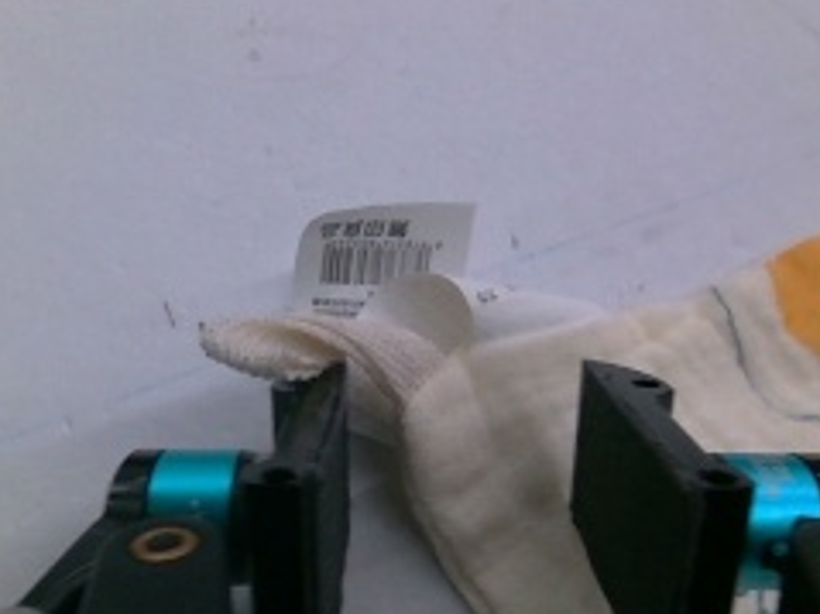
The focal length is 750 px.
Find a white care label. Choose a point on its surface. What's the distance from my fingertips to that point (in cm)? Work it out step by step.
Where the fingertips would meet: at (454, 437), depth ≈ 11.4 cm
White care label: at (368, 245), depth ≈ 11.5 cm
Ahead = object depth − fingertip depth = 11.5 − 11.4 = 0.1 cm
Right of the fingertips ≈ -1.3 cm
Down from the fingertips ≈ -3.0 cm
Total distance = √(ahead² + right² + down²) = √(0.1² + (-1.3)² + (-3.0)²) = 3.3 cm
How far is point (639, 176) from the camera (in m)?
0.163
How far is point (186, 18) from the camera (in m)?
0.167
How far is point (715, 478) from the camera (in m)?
0.072
